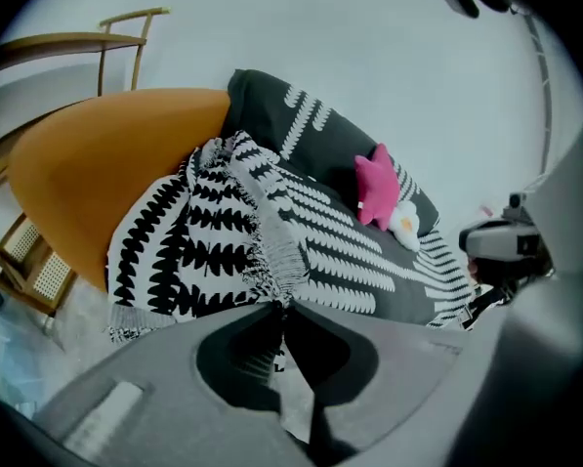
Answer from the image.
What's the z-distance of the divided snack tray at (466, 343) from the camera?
I'd need a view that shows the divided snack tray, and this one doesn't.
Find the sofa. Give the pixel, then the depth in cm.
(264, 102), 40.9 cm
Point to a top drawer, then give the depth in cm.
This image doesn't seem to have a top drawer in it.
